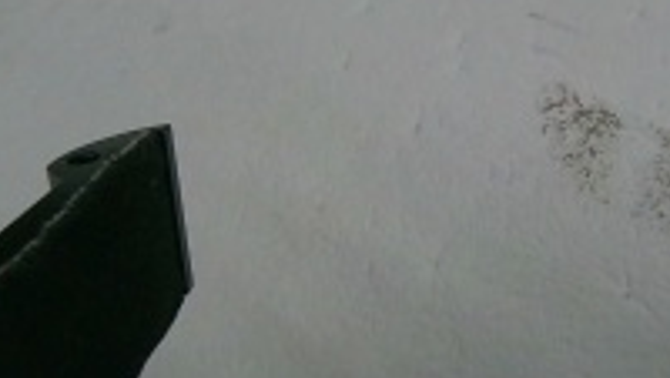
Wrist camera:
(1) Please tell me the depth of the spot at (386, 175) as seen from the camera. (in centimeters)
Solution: The depth is 16.2 cm.
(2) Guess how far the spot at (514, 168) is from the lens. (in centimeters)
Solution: It's roughly 15.5 cm from the lens.
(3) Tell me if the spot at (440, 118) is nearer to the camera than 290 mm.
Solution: yes
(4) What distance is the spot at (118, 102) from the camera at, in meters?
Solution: The camera is 0.192 m from the spot at (118, 102).
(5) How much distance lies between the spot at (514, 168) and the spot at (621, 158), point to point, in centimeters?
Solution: About 2.3 cm apart.
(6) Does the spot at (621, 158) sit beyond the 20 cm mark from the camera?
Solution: no
